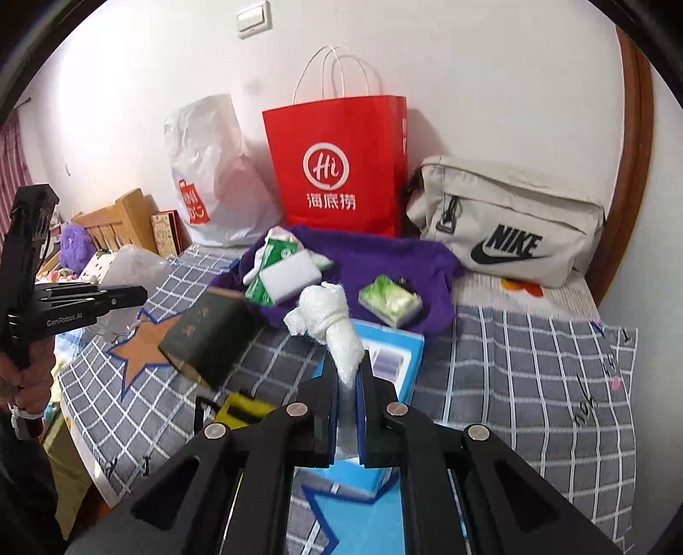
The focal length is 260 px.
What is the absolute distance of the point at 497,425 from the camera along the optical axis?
0.693ft

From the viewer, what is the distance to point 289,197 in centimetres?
48.0

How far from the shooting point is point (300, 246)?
43.3 centimetres

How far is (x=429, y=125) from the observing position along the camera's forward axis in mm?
403

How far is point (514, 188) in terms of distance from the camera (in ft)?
1.064

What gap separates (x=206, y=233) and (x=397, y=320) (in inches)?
17.59

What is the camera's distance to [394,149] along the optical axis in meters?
0.364

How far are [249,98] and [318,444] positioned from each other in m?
0.658

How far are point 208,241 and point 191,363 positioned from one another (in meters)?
0.378

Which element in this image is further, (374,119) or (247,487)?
(374,119)

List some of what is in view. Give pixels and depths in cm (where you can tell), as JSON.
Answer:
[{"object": "mesh cloth", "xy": [127, 268]}, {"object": "dark green box", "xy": [209, 337], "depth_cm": 27.1}, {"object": "white rag", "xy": [328, 324], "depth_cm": 11.7}, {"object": "blue tissue pack", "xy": [393, 354], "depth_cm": 23.8}]

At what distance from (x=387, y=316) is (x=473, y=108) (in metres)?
0.404

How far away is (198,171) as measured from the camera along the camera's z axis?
0.396 m

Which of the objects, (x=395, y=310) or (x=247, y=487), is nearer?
(x=247, y=487)

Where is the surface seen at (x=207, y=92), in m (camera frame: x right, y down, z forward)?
(-0.356, -0.508, 0.459)

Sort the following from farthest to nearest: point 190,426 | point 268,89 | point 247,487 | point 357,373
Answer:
point 268,89, point 190,426, point 357,373, point 247,487

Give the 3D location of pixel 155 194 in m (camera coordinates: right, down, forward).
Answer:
(-0.725, -0.365, 0.756)

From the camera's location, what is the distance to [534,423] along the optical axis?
0.203 m
